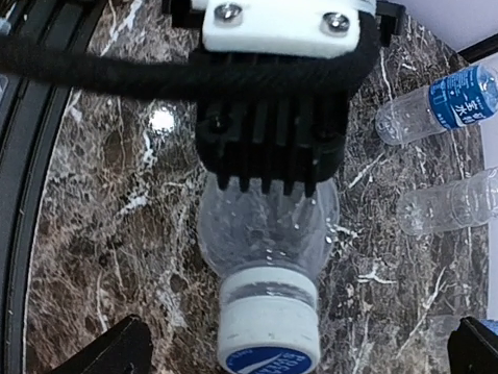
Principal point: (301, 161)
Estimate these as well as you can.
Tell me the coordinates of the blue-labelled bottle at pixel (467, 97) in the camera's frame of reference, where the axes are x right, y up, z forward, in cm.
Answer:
(18.4, 7.1, 36.2)
